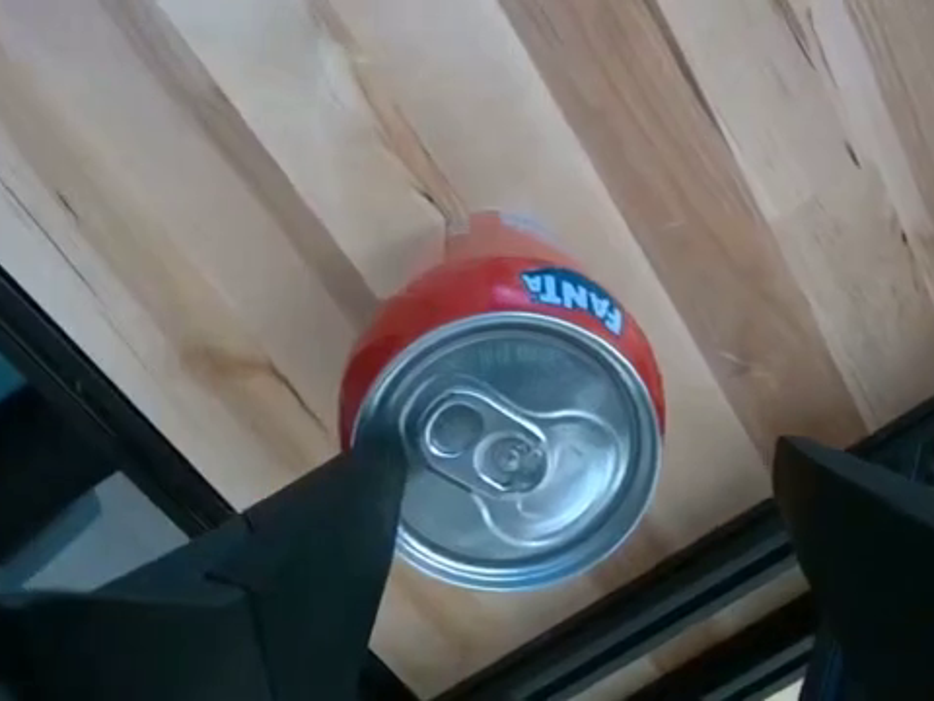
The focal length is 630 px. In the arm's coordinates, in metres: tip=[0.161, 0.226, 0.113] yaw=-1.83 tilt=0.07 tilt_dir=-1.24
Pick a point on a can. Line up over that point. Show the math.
Can: pixel (502, 372)
Where the gripper would land: (601, 449)
Gap right in the picture ≈ -0.017 m
Gap up in the picture ≈ 0.014 m
Picture right, in the arm's axes = (cos(yaw), sin(yaw)) = (cos(-1.83), sin(-1.83)) = (-0.256, -0.967)
Picture up, in the arm's axes = (-sin(yaw), cos(yaw)) = (0.967, -0.256)
Move = gap right × picture right + gap up × picture up = -0.017 × (-0.256, -0.967) + 0.014 × (0.967, -0.256) = (0.018, 0.013) m
Target = tip + move = (0.161, 0.226) + (0.018, 0.013) = (0.179, 0.239) m
Length of the move = √(0.018² + 0.013²) = 0.022 m
Already lined up (within 0.02 m)? 0.022 ≥ 0.02, so no
